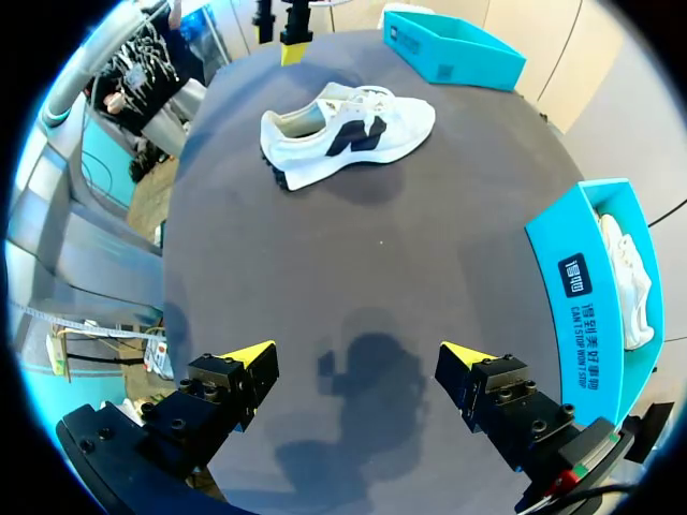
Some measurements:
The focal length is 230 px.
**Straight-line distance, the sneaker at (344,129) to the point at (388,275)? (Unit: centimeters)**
20.2 centimeters

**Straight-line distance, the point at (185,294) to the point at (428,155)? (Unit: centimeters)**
47.6 centimeters

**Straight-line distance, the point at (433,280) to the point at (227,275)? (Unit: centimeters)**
29.8 centimeters

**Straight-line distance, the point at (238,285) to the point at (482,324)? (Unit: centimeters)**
34.7 centimeters

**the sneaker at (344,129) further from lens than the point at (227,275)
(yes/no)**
no

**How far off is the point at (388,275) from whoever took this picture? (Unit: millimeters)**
290 millimeters

